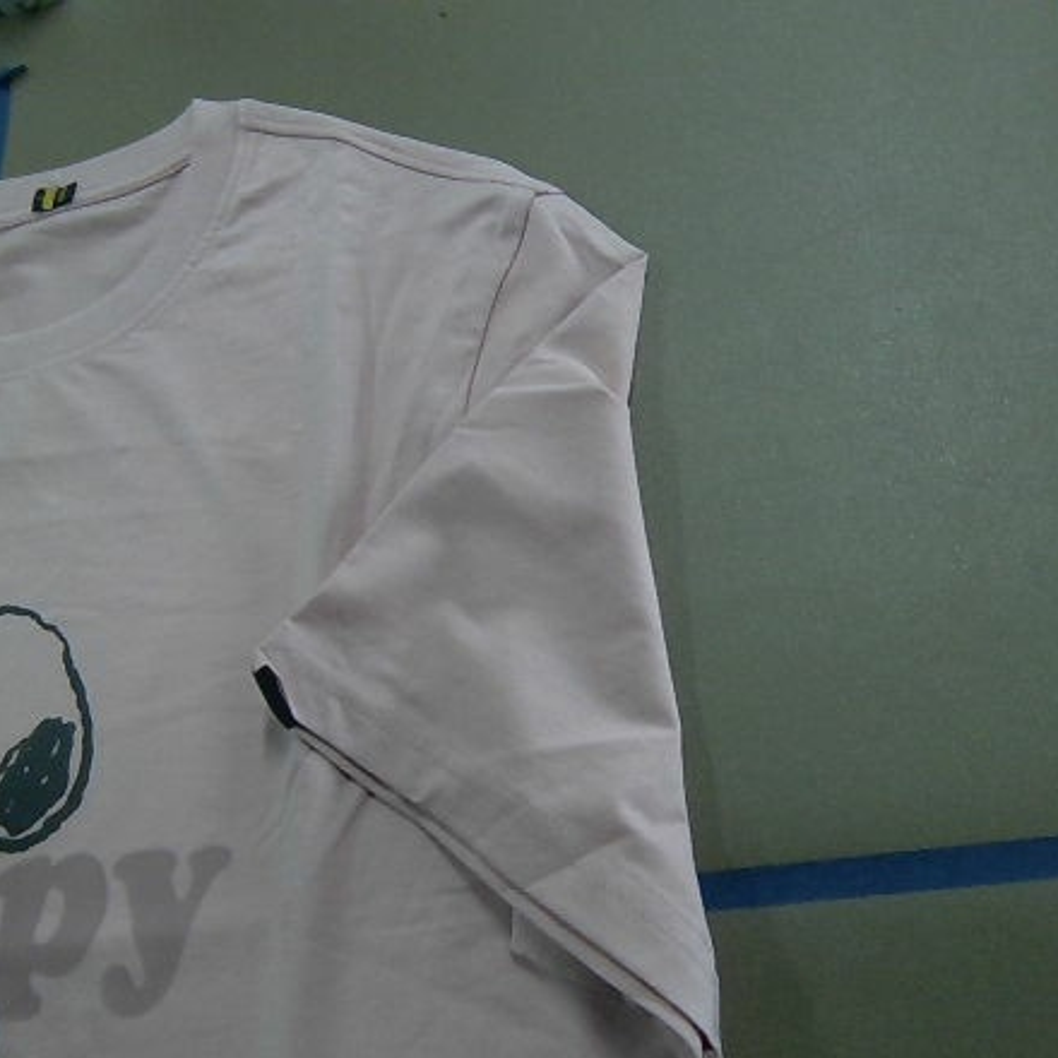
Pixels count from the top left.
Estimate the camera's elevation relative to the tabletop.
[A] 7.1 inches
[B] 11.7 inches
B

